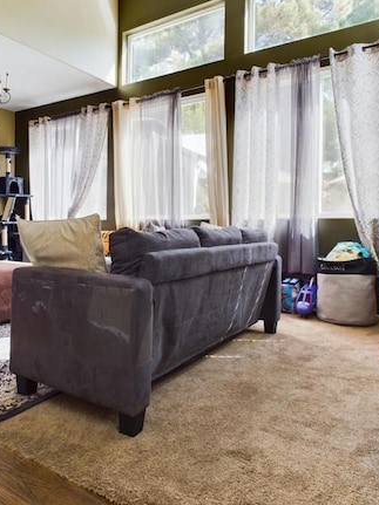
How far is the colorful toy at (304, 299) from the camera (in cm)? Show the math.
Edge pixels: (311, 277), (308, 316)
Physical size ≈ 37.2 cm
Size in the image = √((311 - 308)² + (316 - 277)²) = 39 px
Focal length ≈ 380 px
Depth = focal length × physical size / size in the image = 380 × 37.2 / 39 = 362.5 cm
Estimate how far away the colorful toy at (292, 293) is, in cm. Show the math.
Edge pixels: (292, 277), (288, 313)
Physical size ≈ 35.8 cm
Size in the image = √((292 - 288)² + (313 - 277)²) = 36 px
Depth = focal length × physical size / size in the image = 380 × 35.8 / 36 = 377.9 cm
